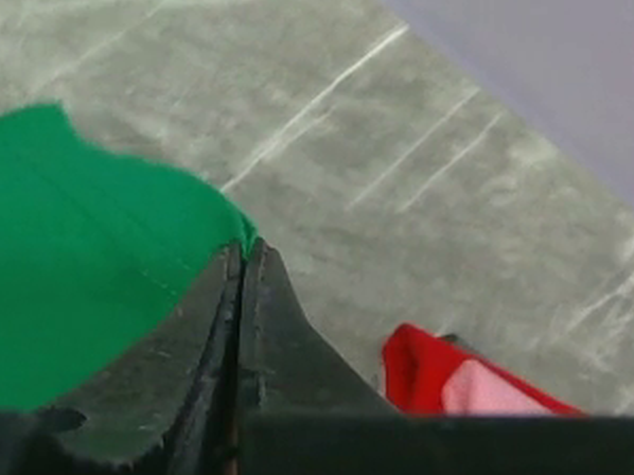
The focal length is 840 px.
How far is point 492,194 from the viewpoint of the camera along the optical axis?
38.9 cm

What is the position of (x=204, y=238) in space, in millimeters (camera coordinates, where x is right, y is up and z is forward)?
(-45, 0, 329)

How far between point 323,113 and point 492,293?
11.3 centimetres

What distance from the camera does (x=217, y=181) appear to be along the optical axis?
1.097 ft

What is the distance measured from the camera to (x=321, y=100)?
356 mm

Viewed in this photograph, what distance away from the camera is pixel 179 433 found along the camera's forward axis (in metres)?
0.073

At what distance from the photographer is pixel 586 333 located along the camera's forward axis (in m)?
0.405

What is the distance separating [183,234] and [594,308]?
20.5 centimetres

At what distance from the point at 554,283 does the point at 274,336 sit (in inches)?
12.59

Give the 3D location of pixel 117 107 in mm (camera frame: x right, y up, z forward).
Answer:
(-78, 51, 320)

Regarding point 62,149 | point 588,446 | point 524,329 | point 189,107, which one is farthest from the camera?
point 524,329

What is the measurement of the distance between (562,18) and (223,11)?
0.138 m

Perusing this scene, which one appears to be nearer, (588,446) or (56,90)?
(588,446)

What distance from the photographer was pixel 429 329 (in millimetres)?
370

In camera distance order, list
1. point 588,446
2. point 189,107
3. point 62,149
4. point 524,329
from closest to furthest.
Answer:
point 588,446 < point 62,149 < point 189,107 < point 524,329

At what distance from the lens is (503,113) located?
1.295 ft

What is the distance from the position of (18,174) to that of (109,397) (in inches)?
9.55

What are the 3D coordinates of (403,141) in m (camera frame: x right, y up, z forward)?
(0.038, 0.043, 0.372)

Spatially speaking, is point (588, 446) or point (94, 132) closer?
point (588, 446)

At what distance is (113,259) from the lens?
317mm

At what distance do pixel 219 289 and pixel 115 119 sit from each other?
8.50 inches

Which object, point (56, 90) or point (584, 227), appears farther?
point (584, 227)

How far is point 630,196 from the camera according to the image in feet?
1.376
